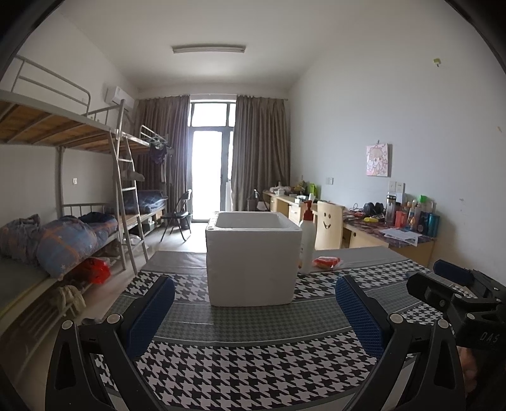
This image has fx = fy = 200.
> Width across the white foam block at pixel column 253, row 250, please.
My estimate is 0.16 m.
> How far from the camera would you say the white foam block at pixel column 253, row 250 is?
Roughly 0.32 m.
